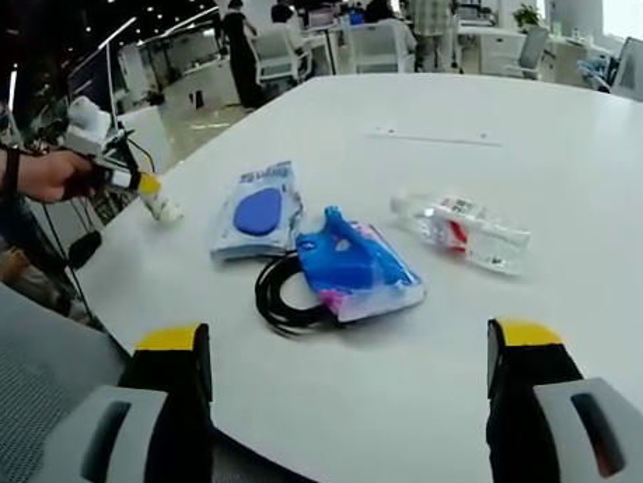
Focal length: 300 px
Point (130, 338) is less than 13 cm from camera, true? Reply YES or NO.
NO.
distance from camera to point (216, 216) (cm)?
About 46.5 cm.
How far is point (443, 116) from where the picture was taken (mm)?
About 589 mm.
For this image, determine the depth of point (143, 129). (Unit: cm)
About 169.3 cm.
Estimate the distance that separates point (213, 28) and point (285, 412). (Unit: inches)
About 256.7 in.
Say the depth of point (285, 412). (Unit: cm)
About 22.3 cm.
